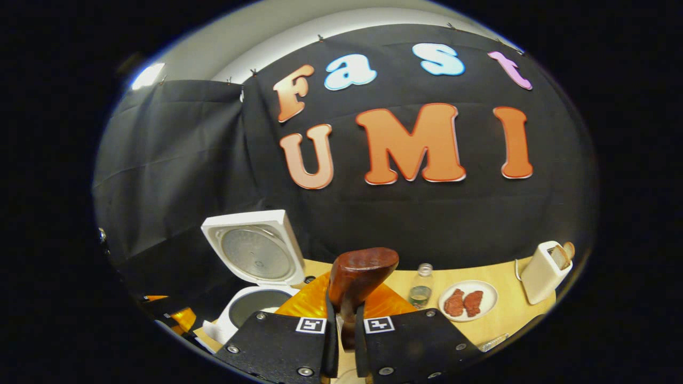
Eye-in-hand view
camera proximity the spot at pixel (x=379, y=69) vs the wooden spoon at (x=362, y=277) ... wooden spoon at (x=362, y=277)
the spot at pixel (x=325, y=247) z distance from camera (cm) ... 85.6
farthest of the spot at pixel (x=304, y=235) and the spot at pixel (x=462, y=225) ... spot at pixel (x=304, y=235)
